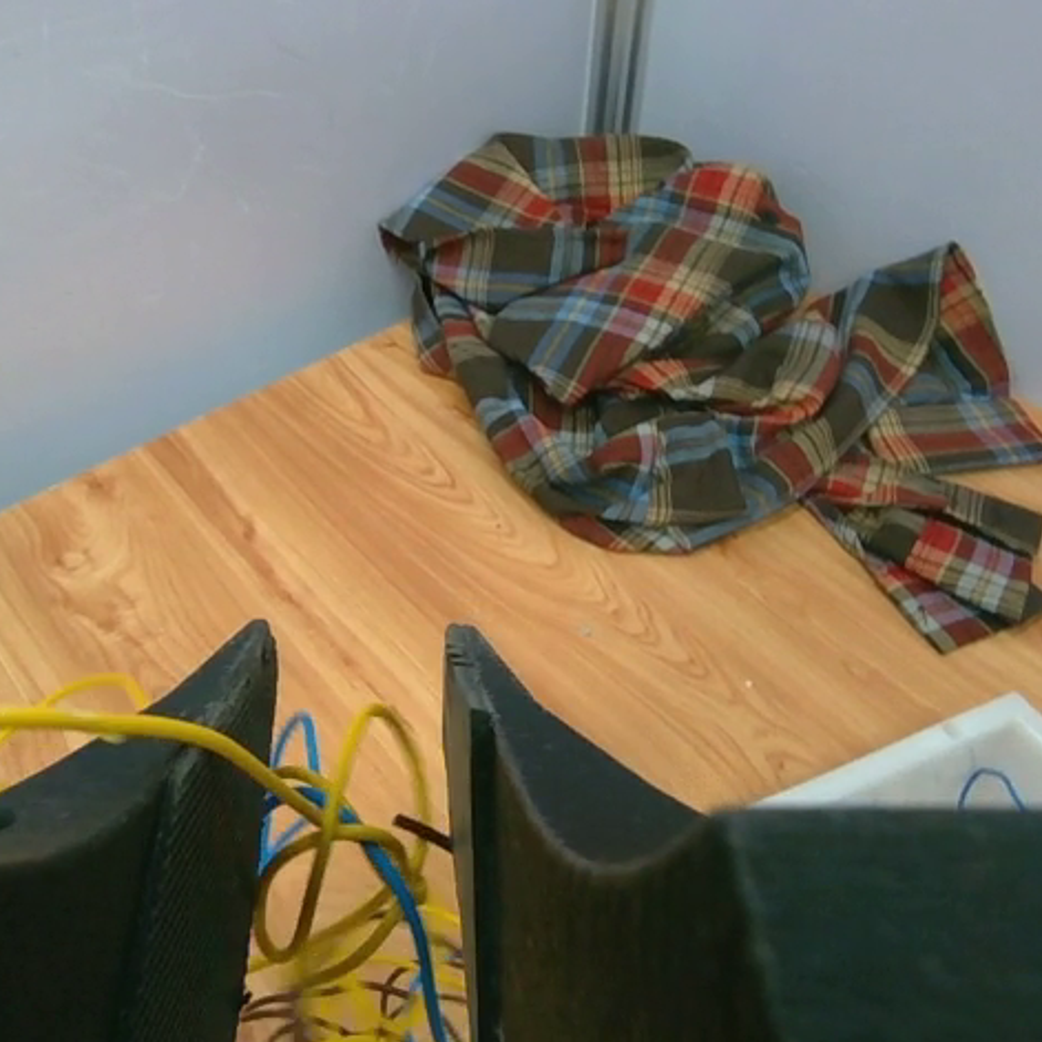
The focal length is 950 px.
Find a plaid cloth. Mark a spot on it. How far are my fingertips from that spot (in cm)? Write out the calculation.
Where the fingertips would meet: pixel (362, 651), depth ≈ 14.9 cm
Plaid cloth: pixel (693, 397), depth ≈ 56.1 cm
Forward = object depth - fingertip depth = 56.1 - 14.9 = 41.2 cm
Right of the fingertips ≈ 17.9 cm
Down from the fingertips ≈ -9.5 cm
Total distance = √(forward² + right² + down²) = √(41.2² + 17.9² + (-9.5)²) = 45.9 cm
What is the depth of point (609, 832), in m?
0.070
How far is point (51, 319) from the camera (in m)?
0.580
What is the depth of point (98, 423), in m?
0.641
